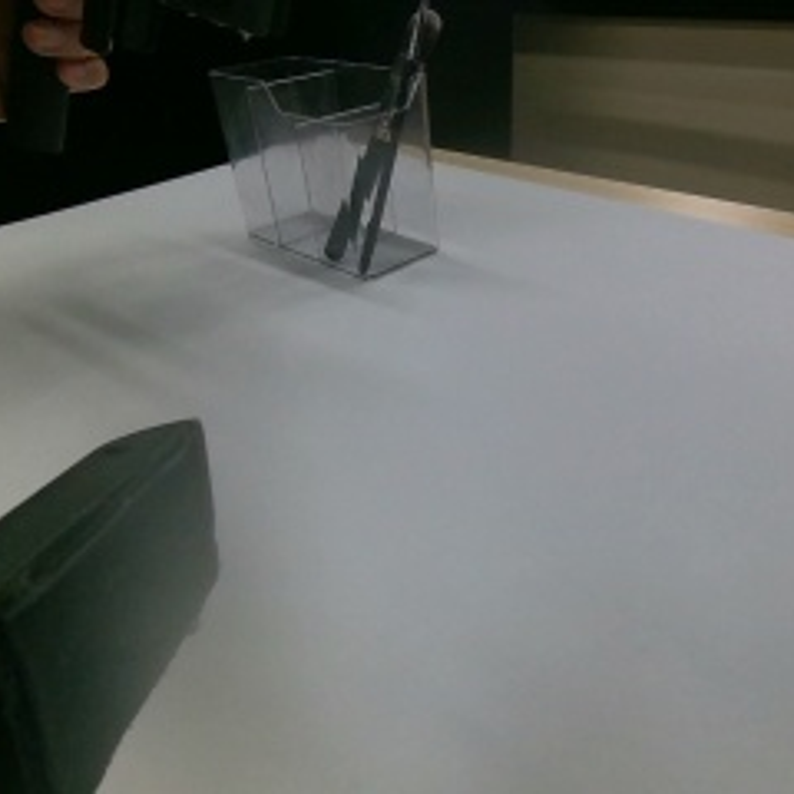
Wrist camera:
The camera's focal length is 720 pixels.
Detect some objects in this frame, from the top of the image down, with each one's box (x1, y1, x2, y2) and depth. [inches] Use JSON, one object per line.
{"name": "black pen", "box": [324, 0, 440, 275], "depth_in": 15.1}
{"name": "clear plastic pen holder", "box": [212, 60, 437, 278], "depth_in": 14.7}

